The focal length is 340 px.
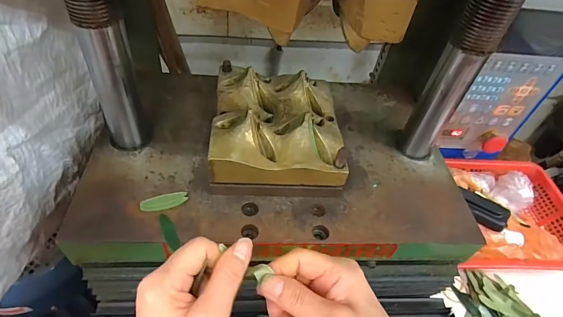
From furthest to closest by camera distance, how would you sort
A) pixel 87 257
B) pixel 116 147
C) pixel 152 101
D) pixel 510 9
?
1. pixel 152 101
2. pixel 116 147
3. pixel 87 257
4. pixel 510 9

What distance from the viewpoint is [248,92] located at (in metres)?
0.46

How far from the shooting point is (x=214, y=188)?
0.42 metres

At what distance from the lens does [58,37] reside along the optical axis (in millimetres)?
442

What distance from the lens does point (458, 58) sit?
40.3 centimetres

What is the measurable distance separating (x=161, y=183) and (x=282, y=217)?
6.34 inches

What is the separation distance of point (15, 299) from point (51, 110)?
28.8 cm

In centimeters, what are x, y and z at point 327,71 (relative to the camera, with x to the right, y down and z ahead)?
(13.8, -26.3, 101.1)

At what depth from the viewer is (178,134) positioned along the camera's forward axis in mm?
495

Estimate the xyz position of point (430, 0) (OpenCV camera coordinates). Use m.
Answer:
(0.255, -0.272, 0.581)

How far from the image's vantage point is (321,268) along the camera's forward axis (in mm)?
246

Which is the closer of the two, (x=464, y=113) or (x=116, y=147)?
(x=116, y=147)

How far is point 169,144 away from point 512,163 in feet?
2.20

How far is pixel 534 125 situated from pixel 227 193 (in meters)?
1.06

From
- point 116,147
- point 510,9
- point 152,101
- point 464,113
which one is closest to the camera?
point 510,9

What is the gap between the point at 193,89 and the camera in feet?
1.86

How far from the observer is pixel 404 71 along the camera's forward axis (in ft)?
2.09

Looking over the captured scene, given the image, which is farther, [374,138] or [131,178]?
[374,138]

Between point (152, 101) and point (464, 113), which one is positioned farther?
point (464, 113)

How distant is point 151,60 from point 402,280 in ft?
1.80

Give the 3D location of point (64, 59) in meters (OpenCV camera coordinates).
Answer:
(-0.298, -0.135, 0.458)

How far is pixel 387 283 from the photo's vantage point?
0.46m

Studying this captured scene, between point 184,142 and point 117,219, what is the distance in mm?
141
